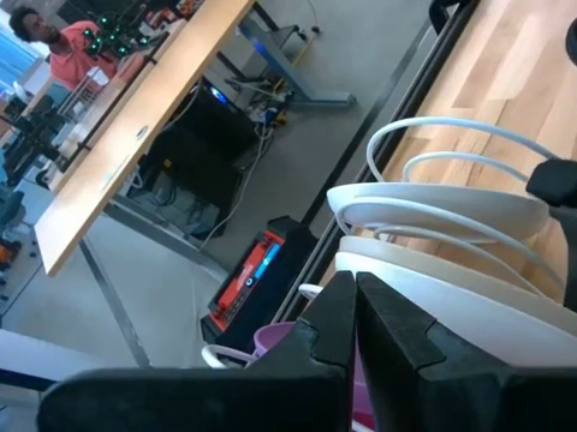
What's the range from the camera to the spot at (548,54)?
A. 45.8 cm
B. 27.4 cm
A.

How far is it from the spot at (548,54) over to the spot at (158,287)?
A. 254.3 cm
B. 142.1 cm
A.

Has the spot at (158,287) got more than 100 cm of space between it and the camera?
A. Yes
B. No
A.

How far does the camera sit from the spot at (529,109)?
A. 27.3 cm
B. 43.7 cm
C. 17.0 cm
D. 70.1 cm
B.

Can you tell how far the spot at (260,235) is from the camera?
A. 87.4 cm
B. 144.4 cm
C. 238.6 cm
B.

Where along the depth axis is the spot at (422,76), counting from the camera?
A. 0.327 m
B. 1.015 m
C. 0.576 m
C.

